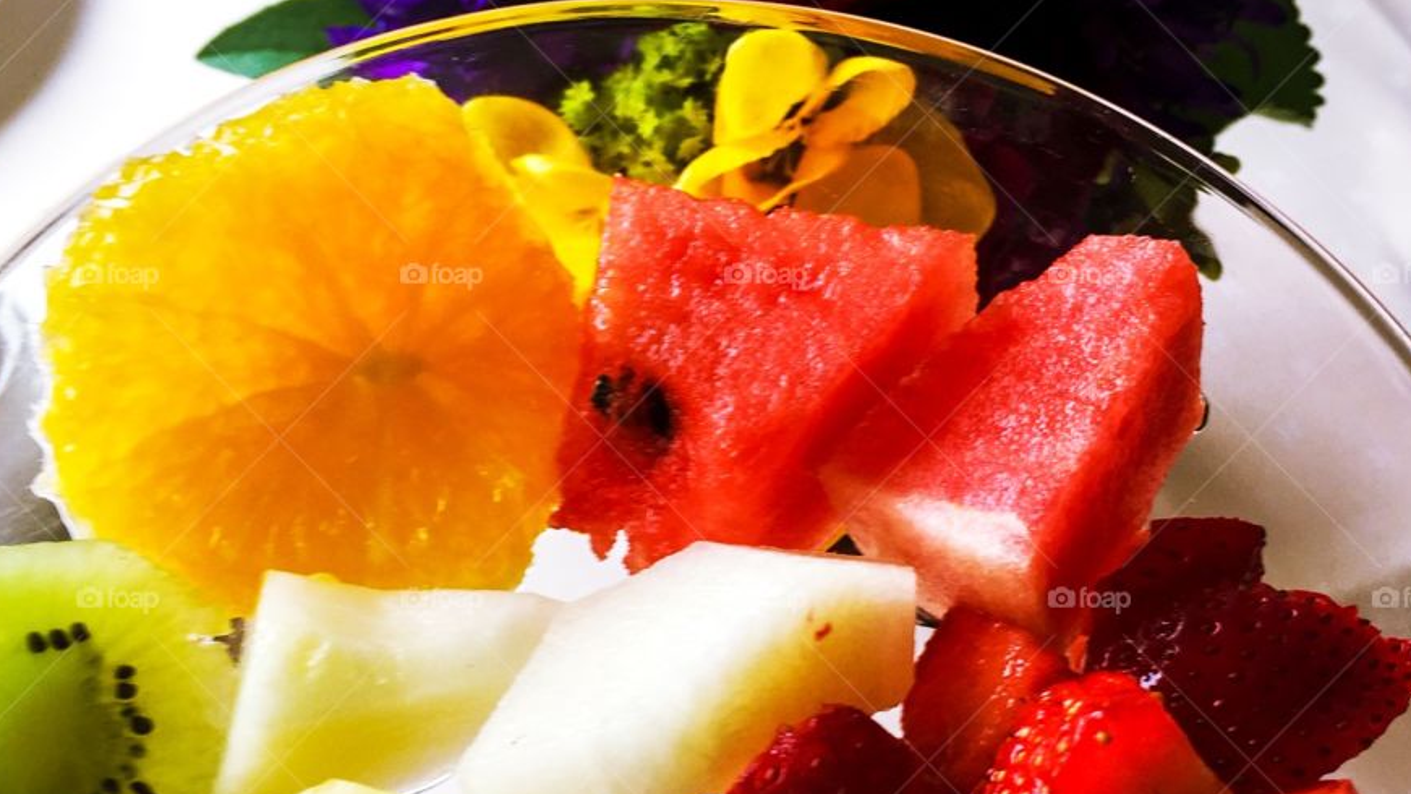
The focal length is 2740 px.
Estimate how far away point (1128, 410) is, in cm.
36.0
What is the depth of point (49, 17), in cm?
50.8
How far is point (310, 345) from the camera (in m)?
0.356
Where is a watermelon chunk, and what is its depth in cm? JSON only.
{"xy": [741, 363], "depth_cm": 36.6}
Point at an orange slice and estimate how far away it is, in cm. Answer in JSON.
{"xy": [311, 354], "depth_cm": 35.7}
